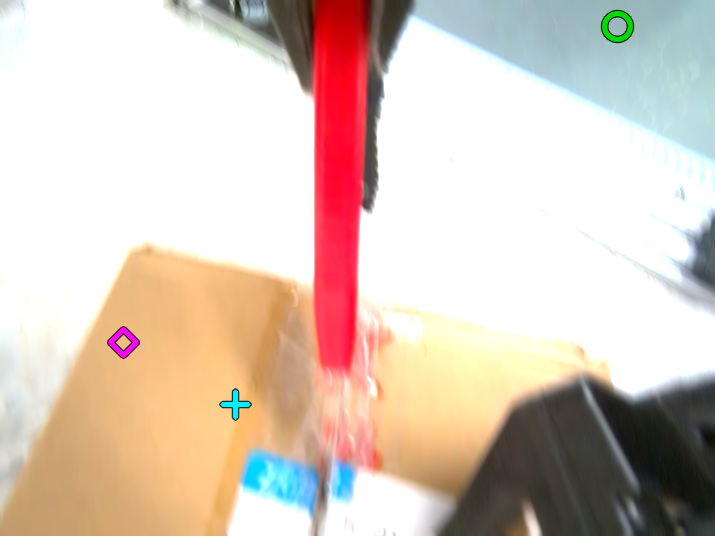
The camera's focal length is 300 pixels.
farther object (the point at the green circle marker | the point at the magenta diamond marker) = point at the green circle marker
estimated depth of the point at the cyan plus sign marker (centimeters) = 11
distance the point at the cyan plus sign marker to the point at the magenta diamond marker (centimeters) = 5
